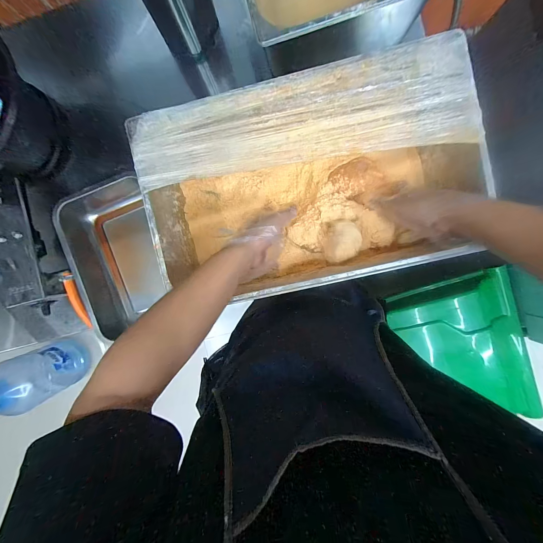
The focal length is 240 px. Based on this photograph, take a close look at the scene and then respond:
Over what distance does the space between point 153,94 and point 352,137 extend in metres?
0.70

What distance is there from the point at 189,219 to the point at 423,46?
472mm

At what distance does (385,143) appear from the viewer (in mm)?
363

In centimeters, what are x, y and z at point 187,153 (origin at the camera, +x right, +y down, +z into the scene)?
(-13.0, -18.3, 37.8)

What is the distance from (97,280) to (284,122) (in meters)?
0.47

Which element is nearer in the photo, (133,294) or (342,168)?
(342,168)

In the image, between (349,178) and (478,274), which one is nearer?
(349,178)

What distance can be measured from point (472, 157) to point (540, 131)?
0.28 m

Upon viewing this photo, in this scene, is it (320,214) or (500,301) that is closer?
(320,214)

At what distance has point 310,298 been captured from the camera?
435 mm

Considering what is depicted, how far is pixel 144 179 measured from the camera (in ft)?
1.24

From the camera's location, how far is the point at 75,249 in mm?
486

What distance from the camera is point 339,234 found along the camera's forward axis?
42.2 centimetres

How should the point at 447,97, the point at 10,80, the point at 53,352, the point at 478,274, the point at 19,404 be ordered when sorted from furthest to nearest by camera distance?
the point at 53,352
the point at 19,404
the point at 478,274
the point at 10,80
the point at 447,97

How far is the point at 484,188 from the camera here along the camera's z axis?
14.36 inches

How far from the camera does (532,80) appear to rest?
0.47 m

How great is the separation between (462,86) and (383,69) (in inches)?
4.52

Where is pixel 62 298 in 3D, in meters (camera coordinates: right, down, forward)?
(-0.458, 0.059, 0.531)

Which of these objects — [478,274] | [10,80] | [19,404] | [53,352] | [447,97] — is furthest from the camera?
[53,352]

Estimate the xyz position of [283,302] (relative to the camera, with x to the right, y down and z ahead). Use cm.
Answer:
(2.2, 5.5, 43.2)

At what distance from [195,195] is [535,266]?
0.55m

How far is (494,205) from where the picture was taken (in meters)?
0.31

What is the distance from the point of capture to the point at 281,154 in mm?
371
